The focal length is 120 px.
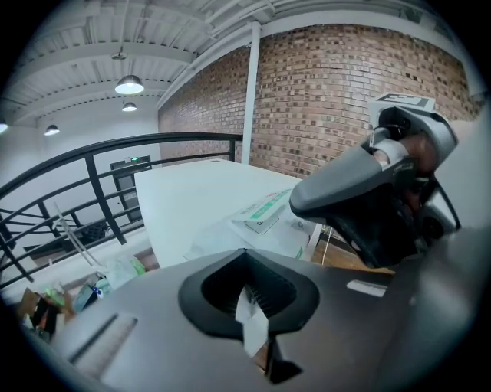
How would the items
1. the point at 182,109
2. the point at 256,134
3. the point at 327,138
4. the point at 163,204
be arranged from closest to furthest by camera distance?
the point at 163,204 → the point at 327,138 → the point at 256,134 → the point at 182,109

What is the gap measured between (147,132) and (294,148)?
6.093 m

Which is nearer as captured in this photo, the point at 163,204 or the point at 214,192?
the point at 163,204

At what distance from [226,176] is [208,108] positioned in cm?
200.5

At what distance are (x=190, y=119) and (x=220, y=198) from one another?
9.232ft

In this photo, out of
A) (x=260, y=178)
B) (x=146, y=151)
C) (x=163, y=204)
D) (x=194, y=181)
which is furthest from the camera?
(x=146, y=151)

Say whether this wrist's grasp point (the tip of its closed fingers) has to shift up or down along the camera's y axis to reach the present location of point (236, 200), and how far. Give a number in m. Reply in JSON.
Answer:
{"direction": "up", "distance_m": 0.035}

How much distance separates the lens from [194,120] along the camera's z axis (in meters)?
2.164

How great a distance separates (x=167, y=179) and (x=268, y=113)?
49.45 inches

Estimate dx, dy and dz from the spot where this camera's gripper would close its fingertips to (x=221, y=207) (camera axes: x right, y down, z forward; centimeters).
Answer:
(-6.7, -1.8, 16.9)

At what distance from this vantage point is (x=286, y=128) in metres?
1.084

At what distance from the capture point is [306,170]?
1091 mm

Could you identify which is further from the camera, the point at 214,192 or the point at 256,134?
the point at 256,134

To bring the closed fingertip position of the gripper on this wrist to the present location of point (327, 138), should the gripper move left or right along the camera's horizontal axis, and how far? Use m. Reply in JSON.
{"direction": "right", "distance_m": 0.744}

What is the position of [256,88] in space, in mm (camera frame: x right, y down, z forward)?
(137, -1265, 1113)

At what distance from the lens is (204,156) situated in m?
1.188

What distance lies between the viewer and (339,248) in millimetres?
1024

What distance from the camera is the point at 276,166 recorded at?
130.2cm

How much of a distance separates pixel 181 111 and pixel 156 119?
311.9cm

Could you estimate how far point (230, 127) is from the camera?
156.8cm

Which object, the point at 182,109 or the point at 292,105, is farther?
the point at 182,109

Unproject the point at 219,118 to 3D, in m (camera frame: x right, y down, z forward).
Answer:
(-0.409, -1.217, 1.652)

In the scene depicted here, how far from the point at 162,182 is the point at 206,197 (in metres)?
0.240

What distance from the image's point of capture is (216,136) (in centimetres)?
116.5

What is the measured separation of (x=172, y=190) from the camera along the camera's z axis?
0.348 m

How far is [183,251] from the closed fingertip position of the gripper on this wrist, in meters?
0.120

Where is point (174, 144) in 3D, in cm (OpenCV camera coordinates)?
(-235.1, -162.6, 329.3)
